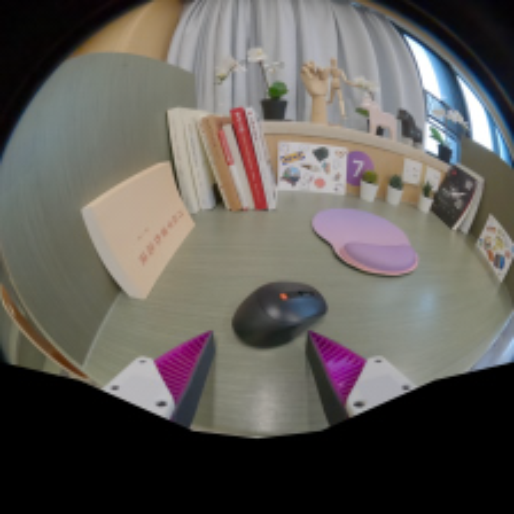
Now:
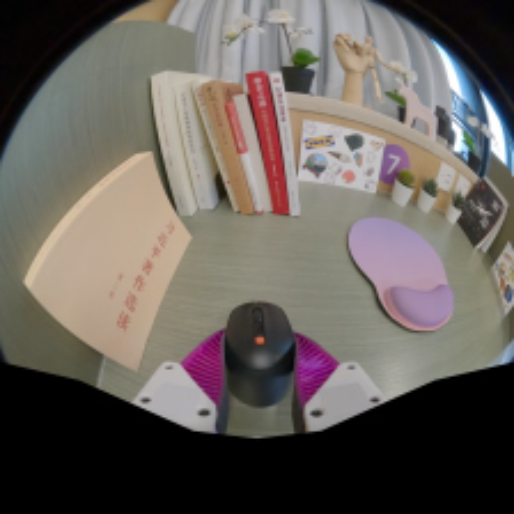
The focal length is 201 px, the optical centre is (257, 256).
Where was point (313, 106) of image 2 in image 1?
[285, 130]
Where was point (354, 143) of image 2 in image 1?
[321, 155]
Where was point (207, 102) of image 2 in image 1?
[206, 130]
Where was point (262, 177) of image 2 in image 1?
[245, 182]
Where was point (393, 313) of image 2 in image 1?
[348, 260]
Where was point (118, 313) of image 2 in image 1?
[140, 251]
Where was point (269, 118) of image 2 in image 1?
[247, 139]
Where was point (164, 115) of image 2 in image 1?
[177, 139]
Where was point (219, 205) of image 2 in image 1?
[216, 207]
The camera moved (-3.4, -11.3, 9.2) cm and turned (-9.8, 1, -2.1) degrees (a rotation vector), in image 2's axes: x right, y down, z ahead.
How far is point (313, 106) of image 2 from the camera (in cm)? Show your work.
Match in image 1: (285, 130)
Lens distortion: too large to triangulate
Depth ≈ 33.3 cm
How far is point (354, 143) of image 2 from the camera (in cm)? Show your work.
Match in image 1: (321, 155)
Lens distortion: too large to triangulate
Depth ≈ 37.4 cm
